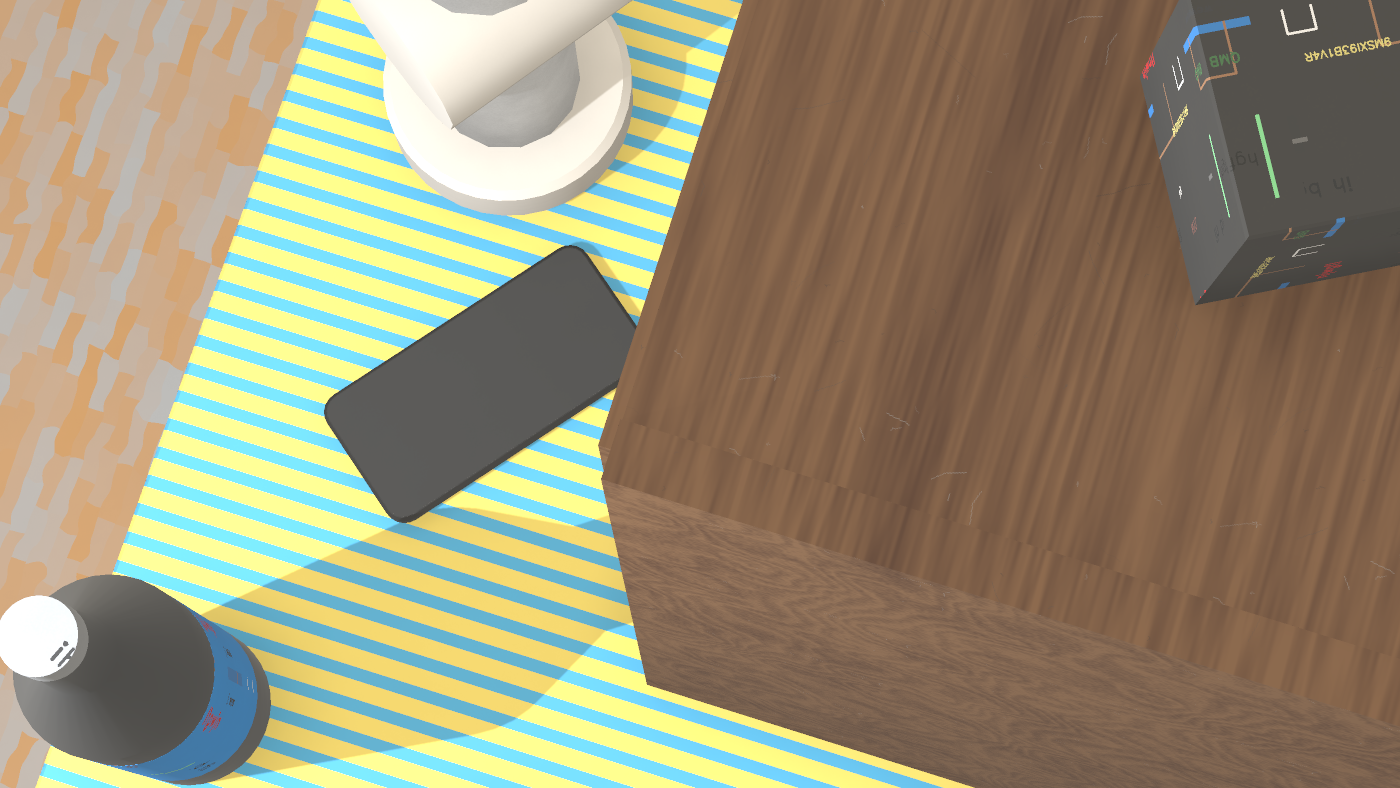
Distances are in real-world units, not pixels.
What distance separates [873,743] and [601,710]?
143 mm

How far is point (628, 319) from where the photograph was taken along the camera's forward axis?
4.272 feet

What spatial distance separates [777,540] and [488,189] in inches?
24.04

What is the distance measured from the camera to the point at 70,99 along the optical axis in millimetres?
1982

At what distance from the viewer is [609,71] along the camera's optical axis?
1.299 meters

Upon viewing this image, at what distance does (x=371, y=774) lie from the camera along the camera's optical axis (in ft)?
4.156

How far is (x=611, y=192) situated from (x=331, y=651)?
0.863 feet

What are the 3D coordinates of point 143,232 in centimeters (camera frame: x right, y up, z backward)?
(-40.8, 11.9, -196.1)

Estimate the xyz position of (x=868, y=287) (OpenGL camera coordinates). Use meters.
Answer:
(0.045, 0.028, -0.707)

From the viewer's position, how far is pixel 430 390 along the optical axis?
1.295 m

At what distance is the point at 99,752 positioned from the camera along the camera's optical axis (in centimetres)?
107.8

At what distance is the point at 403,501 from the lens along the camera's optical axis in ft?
4.213

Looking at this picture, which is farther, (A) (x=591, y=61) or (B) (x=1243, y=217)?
(A) (x=591, y=61)

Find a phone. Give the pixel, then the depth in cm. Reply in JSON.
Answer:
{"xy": [484, 384], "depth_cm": 129.6}

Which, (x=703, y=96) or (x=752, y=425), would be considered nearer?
(x=752, y=425)

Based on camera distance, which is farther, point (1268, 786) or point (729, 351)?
point (1268, 786)

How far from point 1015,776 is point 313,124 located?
48.0cm

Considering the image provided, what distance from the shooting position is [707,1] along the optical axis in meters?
1.343
